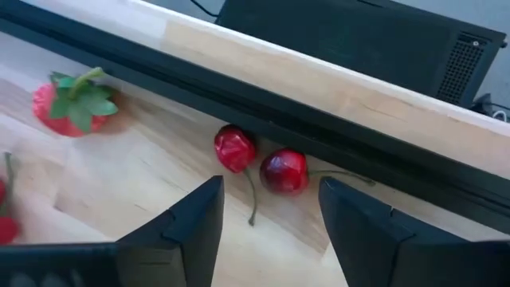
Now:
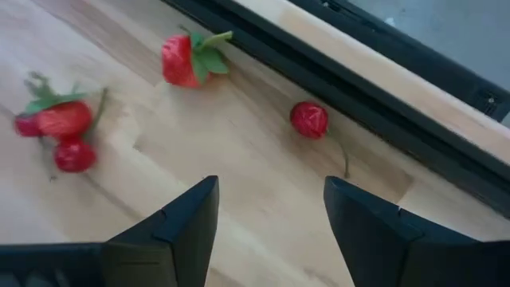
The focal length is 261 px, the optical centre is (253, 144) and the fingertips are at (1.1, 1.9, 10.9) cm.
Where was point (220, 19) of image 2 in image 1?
[86, 53]
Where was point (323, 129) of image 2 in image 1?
[248, 157]
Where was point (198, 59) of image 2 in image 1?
[74, 105]
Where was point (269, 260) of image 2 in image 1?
out of view
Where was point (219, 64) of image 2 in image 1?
[105, 104]
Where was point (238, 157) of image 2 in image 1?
[162, 201]
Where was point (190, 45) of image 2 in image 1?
[58, 93]
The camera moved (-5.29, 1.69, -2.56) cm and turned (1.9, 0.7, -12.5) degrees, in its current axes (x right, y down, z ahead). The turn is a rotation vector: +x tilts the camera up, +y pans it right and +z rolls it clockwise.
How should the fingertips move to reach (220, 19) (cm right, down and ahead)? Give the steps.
In image 1: (86, 53)
Lens distortion: small
Corrected for the turn = (86, 53) rotated by (-1.9, -0.7, 12.5) degrees = (106, 28)
Parallax in x = 106 − 220 = -114 px
Pixels from centre = 106 − 253 = -147 px
Depth = (focal length × move right − pixels from centre × move ahead) / parallax = (261 × (-5.29) − (-147) × (-2.56)) / (-114) = (-1380.69 − 376.32) / (-114) = -1757.01 / (-114) = 15.4 cm
Right of the camera = (x − centre x) × depth / focal length = (220 − 253) × 15.4 / 261 = -1.9 cm
Down from the camera = (y − centre y) × depth / focal length = (19 − 144) × 15.4 / 261 = -7.4 cm
From the fingertips = (right, down, depth) − fingertips = (-1.9, -7.4, 15.4) − (1.1, 1.9, 10.9) = (-3.0, -9.3, 4.5) cm
Between the fingers? no
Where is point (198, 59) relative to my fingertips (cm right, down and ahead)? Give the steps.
In image 1: (74, 105)
Lens distortion: small
Corrected for the turn = (74, 105) rotated by (-1.9, -0.7, 12.5) degrees = (82, 75)
Parallax in x = 82 − 198 = -116 px
Pixels from centre = 82 − 253 = -171 px
Depth = (focal length × move right − pixels from centre × move ahead) / parallax = (261 × (-5.29) − (-171) × (-2.56)) / (-116) = (-1380.69 − 437.76) / (-116) = -1818.45 / (-116) = 15.7 cm
Right of the camera = (x − centre x) × depth / focal length = (198 − 253) × 15.7 / 261 = -3.3 cm
Down from the camera = (y − centre y) × depth / focal length = (59 − 144) × 15.7 / 261 = -5.1 cm
From the fingertips = (right, down, depth) − fingertips = (-3.3, -5.1, 15.7) − (1.1, 1.9, 10.9) = (-4.4, -7.0, 4.8) cm
Between the fingers? no
